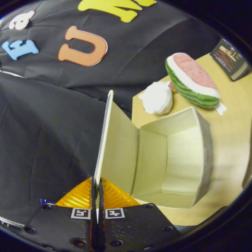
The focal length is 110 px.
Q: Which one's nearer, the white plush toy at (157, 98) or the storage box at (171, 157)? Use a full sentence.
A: Of the storage box at (171, 157) and the white plush toy at (157, 98), the one nearer the lens is the storage box.
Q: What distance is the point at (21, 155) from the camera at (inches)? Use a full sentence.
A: Looking through the camera, the point at (21, 155) is about 23.4 inches away.
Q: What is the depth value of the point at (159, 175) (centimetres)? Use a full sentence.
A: The point at (159, 175) appears at a camera distance of 35.6 centimetres.
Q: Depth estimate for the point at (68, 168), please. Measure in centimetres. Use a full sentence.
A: The distance from the camera to the point at (68, 168) is 79.2 centimetres.
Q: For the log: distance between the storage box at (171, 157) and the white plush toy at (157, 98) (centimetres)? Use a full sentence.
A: The actual distance between the storage box at (171, 157) and the white plush toy at (157, 98) is close to 28.4 centimetres.
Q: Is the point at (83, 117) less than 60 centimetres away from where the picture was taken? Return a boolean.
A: False
